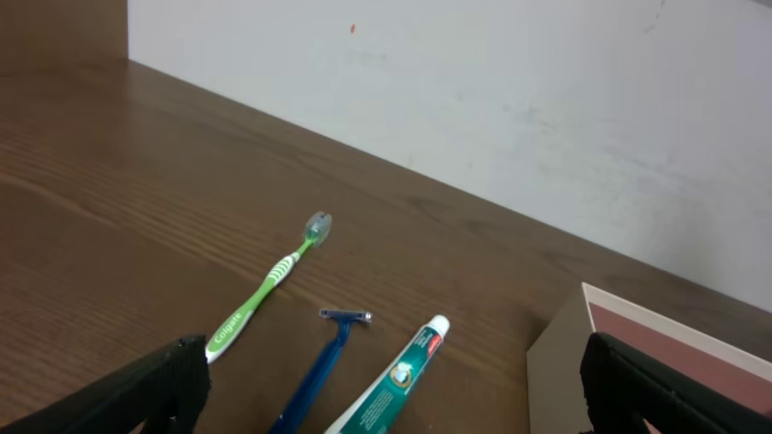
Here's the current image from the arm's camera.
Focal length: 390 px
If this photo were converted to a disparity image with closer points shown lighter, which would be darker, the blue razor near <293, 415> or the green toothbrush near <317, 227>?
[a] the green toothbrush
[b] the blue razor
a
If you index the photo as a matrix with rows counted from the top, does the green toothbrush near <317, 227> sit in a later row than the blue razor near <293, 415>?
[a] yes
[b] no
b
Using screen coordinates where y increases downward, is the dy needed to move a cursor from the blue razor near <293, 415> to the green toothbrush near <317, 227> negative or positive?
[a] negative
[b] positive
a
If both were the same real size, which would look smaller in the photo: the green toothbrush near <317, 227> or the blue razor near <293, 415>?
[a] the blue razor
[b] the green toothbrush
b
